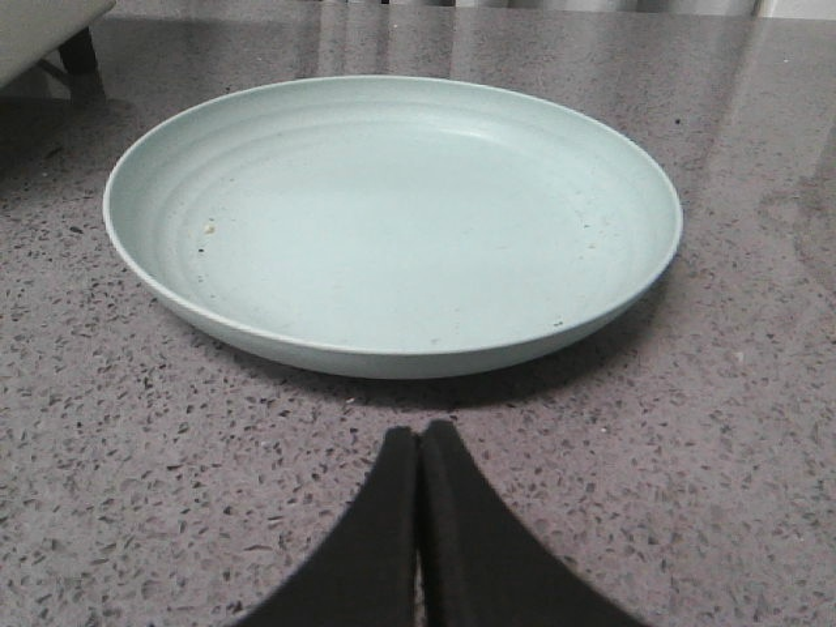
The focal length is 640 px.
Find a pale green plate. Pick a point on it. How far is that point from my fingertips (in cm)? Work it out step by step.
Where the fingertips would meet: at (427, 473), depth: about 11.7 cm
Pale green plate: at (387, 227), depth: about 25.7 cm
Ahead = object depth - fingertip depth = 25.7 - 11.7 = 14.0 cm
Right of the fingertips: about -1.5 cm
Down from the fingertips: about -6.1 cm
Distance = sqrt(ahead^2 + right^2 + down^2) = sqrt(14.0^2 + (-1.5)^2 + (-6.1)^2) = 15.3 cm
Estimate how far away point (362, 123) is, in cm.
32.0
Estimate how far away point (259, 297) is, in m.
0.22
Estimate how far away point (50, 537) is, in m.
0.15
